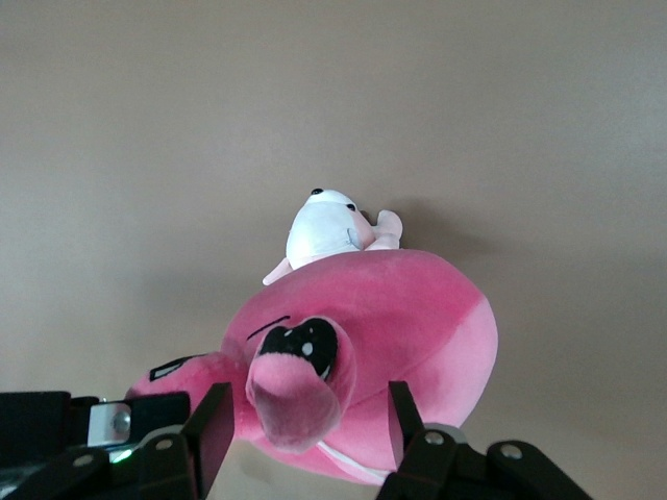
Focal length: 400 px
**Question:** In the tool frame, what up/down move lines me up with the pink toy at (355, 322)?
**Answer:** up: 2.2 centimetres

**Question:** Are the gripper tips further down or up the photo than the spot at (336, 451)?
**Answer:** up

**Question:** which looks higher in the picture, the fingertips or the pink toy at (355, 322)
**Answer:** the pink toy at (355, 322)

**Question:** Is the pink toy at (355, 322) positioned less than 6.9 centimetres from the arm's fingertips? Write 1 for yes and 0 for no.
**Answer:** 1

